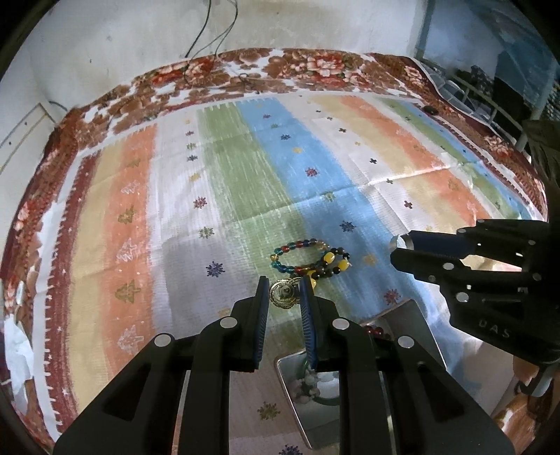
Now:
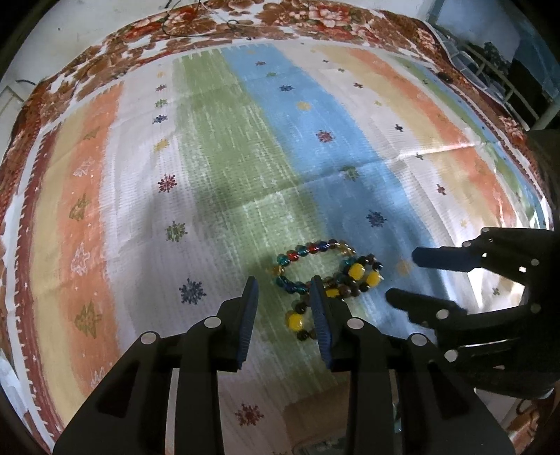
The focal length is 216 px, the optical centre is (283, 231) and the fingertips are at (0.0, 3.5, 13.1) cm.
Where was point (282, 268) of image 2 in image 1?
[277, 256]
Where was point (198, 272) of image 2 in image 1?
[220, 258]
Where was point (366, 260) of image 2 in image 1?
[336, 250]
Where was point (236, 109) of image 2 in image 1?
[248, 153]
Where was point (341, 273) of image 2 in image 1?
[319, 261]
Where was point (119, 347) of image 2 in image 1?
[152, 308]
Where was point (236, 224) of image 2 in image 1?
[247, 229]
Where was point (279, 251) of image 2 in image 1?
[275, 246]
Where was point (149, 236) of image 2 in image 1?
[186, 235]
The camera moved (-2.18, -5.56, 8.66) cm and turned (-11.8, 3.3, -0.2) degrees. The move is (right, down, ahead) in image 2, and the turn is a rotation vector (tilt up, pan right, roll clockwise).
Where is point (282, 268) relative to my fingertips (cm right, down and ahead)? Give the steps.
In image 1: (277, 256)
Lens distortion: small
With the camera's turn undone = (277, 256) rotated by (11.8, -3.3, 0.2) degrees = (264, 211)
Disparity in y = 211 - 268 = -57 px
Pixels from centre = 211 - 231 = -20 px
Depth = (focal length · move down - pixels from centre · move ahead) / disparity = (216 · (-5.56) - (-20) · 8.66) / (-57) = (-1200.96 - (-173.2)) / (-57) = -1027.76 / (-57) = 18.0 cm
Right of the camera = (x - centre x) · depth / focal length = (282 - 283) · 18.0 / 216 = -0.1 cm
Down from the camera = (y - centre y) · depth / focal length = (268 - 231) · 18.0 / 216 = 3.1 cm
From the fingertips = (right, down, depth) - fingertips = (-0.1, 3.1, 18.0) - (0.0, 3.5, 13.1) = (-0.1, -0.4, 4.9) cm
Between the fingers? no
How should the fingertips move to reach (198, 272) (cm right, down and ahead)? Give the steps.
In image 1: (220, 258)
Lens distortion: small
With the camera's turn undone = (220, 258) rotated by (11.8, -3.3, 0.2) degrees = (207, 213)
Disparity in y = 213 - 272 = -59 px
Pixels from centre = 213 - 231 = -18 px
Depth = (focal length · move down - pixels from centre · move ahead) / disparity = (216 · (-5.56) - (-18) · 8.66) / (-59) = (-1200.96 - (-155.88)) / (-59) = -1045.08 / (-59) = 17.7 cm
Right of the camera ≈ -7.4 cm
Down from the camera ≈ 3.6 cm
From the fingertips = (right, down, depth) - fingertips = (-7.4, 3.6, 17.7) - (0.0, 3.5, 13.1) = (-7.4, 0.1, 4.6) cm
Between the fingers? no
